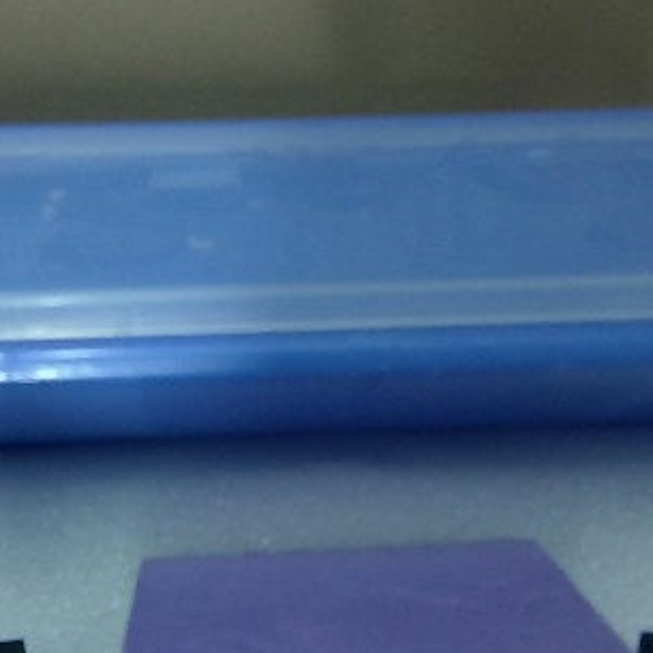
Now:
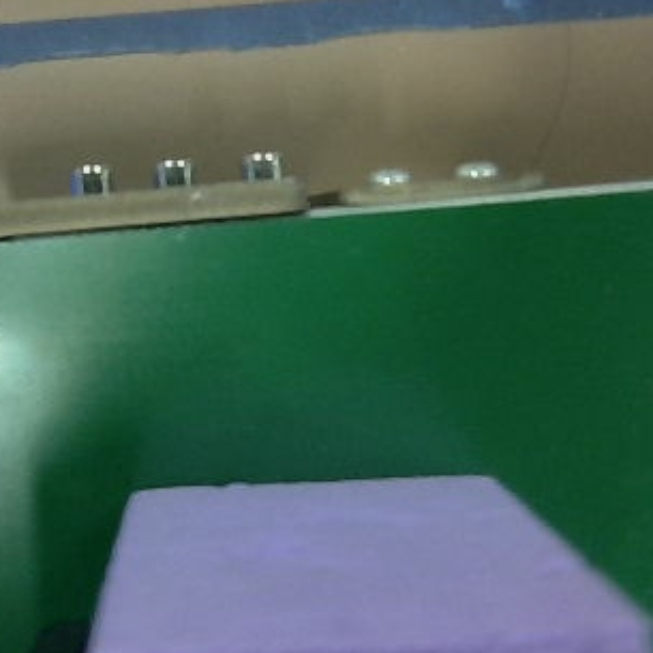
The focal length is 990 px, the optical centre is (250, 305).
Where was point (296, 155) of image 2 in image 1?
out of view
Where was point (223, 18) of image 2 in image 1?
out of view
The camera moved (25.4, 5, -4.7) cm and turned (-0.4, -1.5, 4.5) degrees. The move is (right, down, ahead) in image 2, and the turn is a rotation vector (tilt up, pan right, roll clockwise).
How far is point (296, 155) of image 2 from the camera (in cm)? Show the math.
Match in image 1: out of view, so can't triangulate
Depth ~ 23.5 cm
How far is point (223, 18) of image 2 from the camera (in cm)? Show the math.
Match in image 1: out of view, so can't triangulate
Depth ~ 23.1 cm
